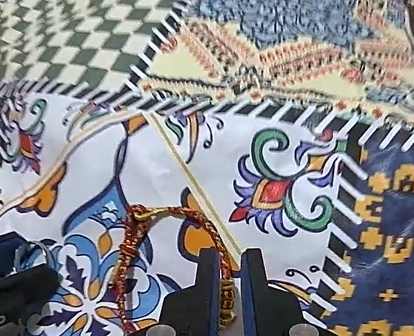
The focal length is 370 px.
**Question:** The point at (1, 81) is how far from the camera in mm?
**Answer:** About 227 mm.

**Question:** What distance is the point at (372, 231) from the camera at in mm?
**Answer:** About 139 mm.

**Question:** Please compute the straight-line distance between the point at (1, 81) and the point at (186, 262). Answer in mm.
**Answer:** About 182 mm.

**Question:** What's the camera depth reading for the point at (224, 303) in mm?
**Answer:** About 145 mm.

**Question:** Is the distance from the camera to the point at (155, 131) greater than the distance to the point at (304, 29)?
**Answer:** Nope.

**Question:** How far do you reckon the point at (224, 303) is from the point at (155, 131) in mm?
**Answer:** About 81 mm.

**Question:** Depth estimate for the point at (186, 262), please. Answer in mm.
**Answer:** About 156 mm.

